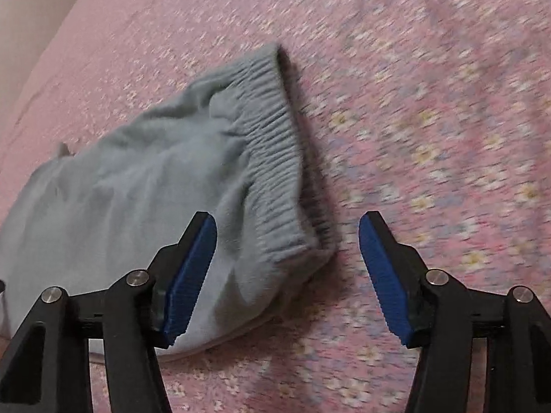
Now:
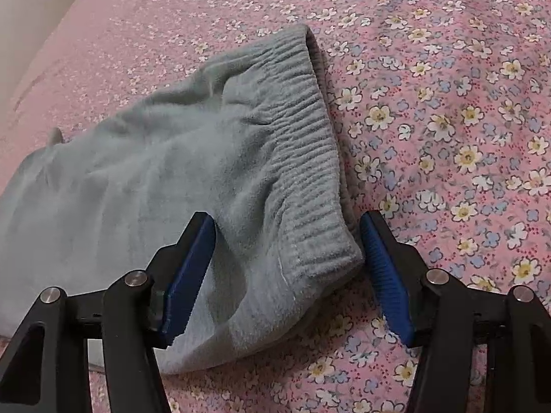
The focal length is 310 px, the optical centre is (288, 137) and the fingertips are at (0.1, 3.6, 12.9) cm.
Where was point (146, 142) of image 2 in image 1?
[146, 153]
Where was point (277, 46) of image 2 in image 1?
[251, 65]
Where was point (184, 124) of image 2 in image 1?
[177, 136]
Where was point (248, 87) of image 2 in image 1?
[228, 103]
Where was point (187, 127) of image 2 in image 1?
[180, 138]
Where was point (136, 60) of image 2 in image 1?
[132, 75]
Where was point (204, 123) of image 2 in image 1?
[193, 135]
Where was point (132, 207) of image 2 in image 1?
[134, 212]
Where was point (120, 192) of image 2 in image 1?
[124, 200]
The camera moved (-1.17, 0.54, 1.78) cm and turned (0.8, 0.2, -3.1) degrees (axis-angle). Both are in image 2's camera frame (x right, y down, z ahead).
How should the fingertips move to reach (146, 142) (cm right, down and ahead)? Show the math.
Same point in image 1: (146, 153)
Lens distortion: too large to triangulate
Depth ≈ 16.1 cm
Right of the camera ≈ -7.9 cm
Down from the camera ≈ 0.3 cm
From the fingertips = (right, down, depth) - fingertips = (-7.9, 0.3, 16.1) - (0.1, 3.6, 12.9) = (-8.0, -3.3, 3.2) cm
Between the fingers? no
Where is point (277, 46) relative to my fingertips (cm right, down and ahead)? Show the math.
Same point in image 1: (251, 65)
Lens distortion: small
With the camera's turn undone = (251, 65) rotated by (-0.8, -0.2, 3.1) degrees = (254, 68)
Parallax in x = 254 - 277 = -23 px
Pixels from centre = 254 - 288 = -34 px
Depth = (focal length * move right - pixels from centre * move ahead) / parallax = (310 * (-1.17) - (-34) * 1.78) / (-23) = (-362.7 - (-60.52)) / (-23) = -302.18 / (-23) = 13.1 cm
Right of the camera ≈ -0.5 cm
Down from the camera ≈ -4.0 cm
From the fingertips = (right, down, depth) - fingertips = (-0.5, -4.0, 13.1) - (0.1, 3.6, 12.9) = (-0.6, -7.6, 0.2) cm
Between the fingers? no
